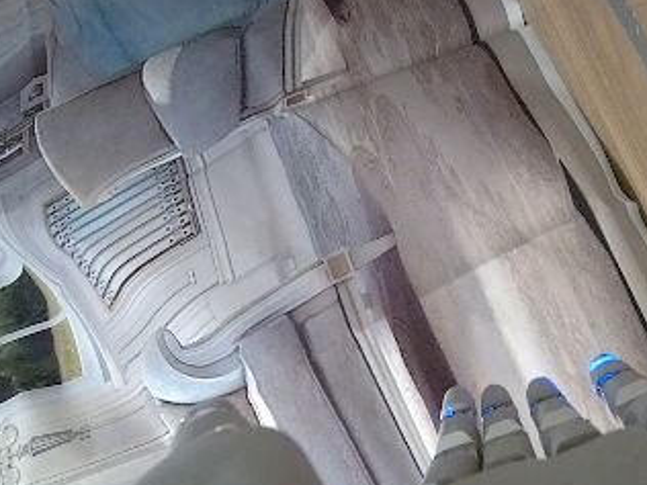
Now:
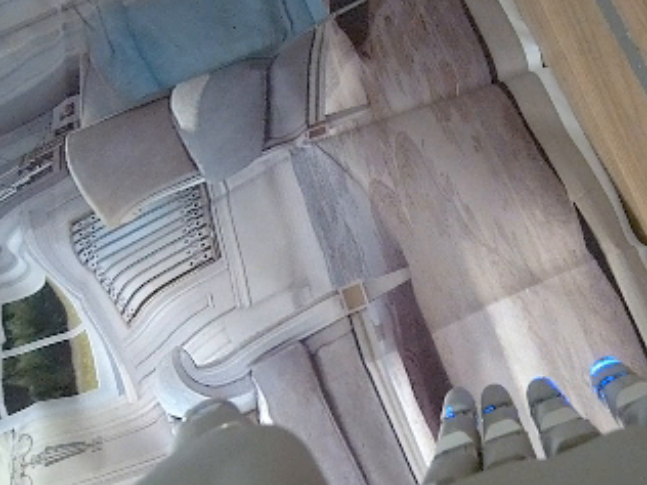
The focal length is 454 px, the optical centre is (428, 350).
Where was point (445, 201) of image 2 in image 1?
[428, 164]
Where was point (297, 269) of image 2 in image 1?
[280, 240]
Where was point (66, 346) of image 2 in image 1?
[48, 335]
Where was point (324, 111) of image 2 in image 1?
[301, 78]
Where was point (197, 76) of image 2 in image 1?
[169, 49]
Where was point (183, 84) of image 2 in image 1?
[154, 58]
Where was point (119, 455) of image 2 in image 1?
[108, 442]
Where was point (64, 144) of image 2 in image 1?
[33, 125]
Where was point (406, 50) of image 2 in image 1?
[384, 12]
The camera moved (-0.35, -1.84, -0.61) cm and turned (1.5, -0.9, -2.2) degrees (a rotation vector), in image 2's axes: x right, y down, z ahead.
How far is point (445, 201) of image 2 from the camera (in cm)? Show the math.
In image 1: (428, 164)
Lens distortion: small, but non-square pixels can throw off triangulation
Depth ~ 45.0 cm
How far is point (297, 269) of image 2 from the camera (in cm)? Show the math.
In image 1: (280, 240)
Lens distortion: small, but non-square pixels can throw off triangulation
Depth ~ 46.5 cm
